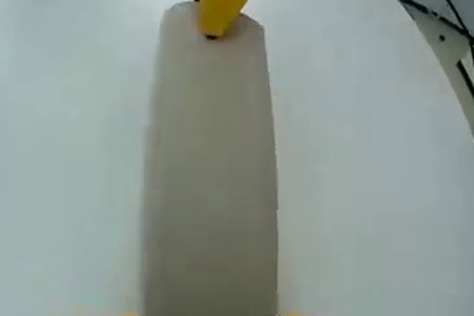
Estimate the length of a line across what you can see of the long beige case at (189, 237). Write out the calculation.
Real size: about 5.1 cm
Edge pixels: (142, 237), (276, 237)
Size in the image = 276 - 142 = 134 px
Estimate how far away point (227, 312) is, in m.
0.093
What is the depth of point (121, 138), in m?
0.185
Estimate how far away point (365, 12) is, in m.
0.265
